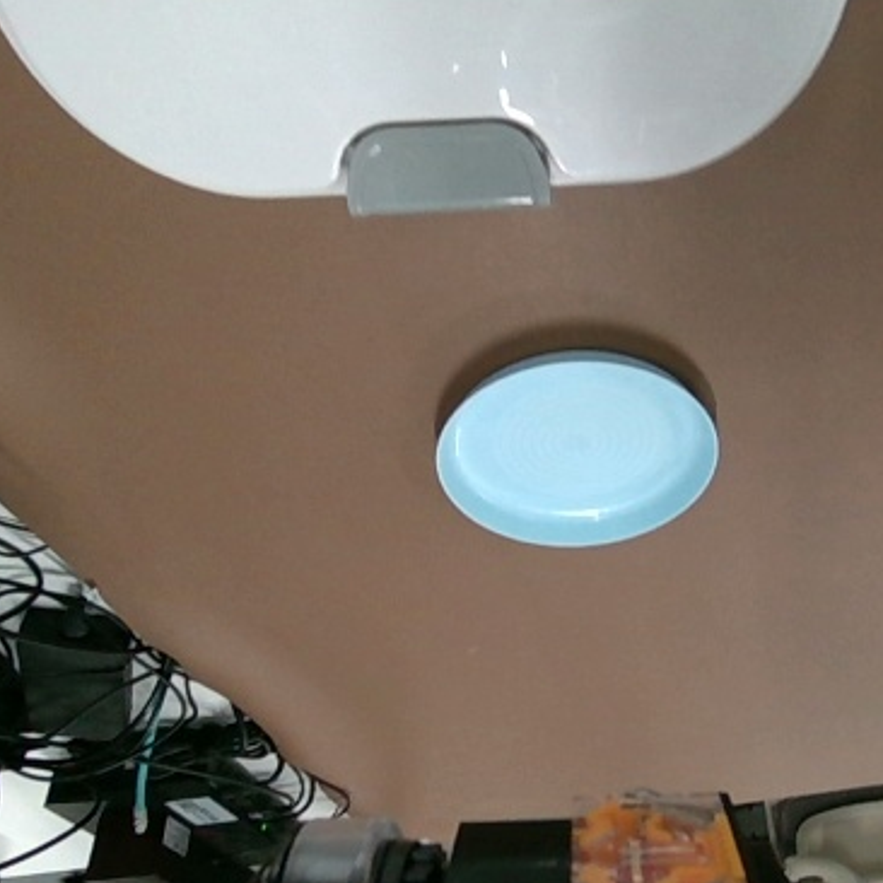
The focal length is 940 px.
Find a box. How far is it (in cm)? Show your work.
Pixel: (411, 51)
Edges: (42, 84), (804, 84)
Span in the image = 804 − 42 = 762 px
True span ≈ 22.2 cm
Depth = focal length × true span ÷ span in the image = 940 × 22.2 ÷ 762 = 27.4 cm
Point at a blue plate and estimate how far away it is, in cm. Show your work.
Pixel: (580, 447)
Edges: (437, 449), (717, 449)
Span in the image = 717 − 437 = 280 px
True span ≈ 18.8 cm
Depth = focal length × true span ÷ span in the image = 940 × 18.8 ÷ 280 = 63.1 cm
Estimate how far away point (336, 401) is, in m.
0.597
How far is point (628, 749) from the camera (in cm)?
108.3
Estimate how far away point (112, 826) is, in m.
1.038
